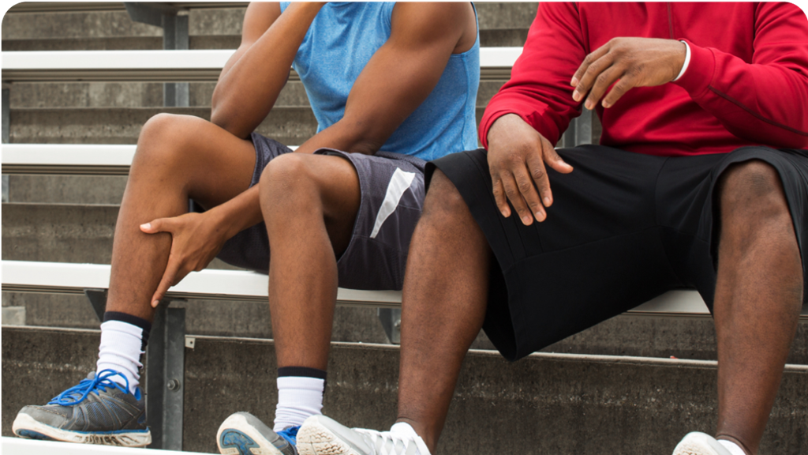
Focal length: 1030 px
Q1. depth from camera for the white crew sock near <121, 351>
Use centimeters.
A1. 167.1

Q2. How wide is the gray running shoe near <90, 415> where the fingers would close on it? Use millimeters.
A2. 100

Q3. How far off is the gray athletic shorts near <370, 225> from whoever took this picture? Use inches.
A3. 68.4

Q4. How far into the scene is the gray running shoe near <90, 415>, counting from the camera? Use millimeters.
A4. 1604

